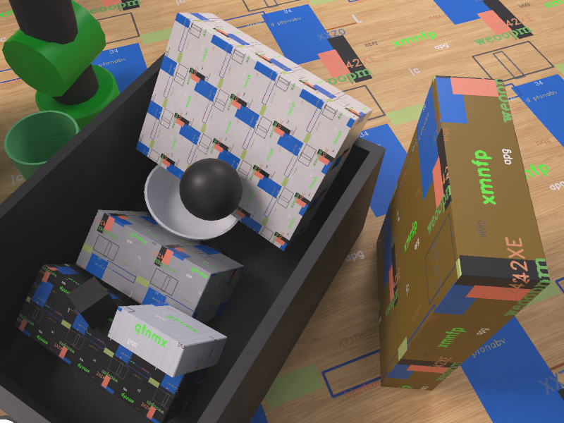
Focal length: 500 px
Find the distance between the ball at 211,189 and the camera. (in millimeters) Leave out the unit.
Answer:
497
I want to know how far the point at 92,262 is from the camera. (in millimeters) Leave out the unit.
Answer:
552
does the camera sit more than 760 mm from the box at 158,264
Answer:
No.
In terms of distance to the camera, which is greater: the point at 125,204 or the point at 66,364?
Answer:
point at 125,204
Depth estimate for the point at 59,326, please. (in millimeters) Leave out the unit.
Answer:
526
The point at 64,367 is how far from the camera in millimeters? Leave out the unit.
Answer:
572
Report the depth value at the point at 84,385. (in millimeters) Leave out the unit.
Answer:
562
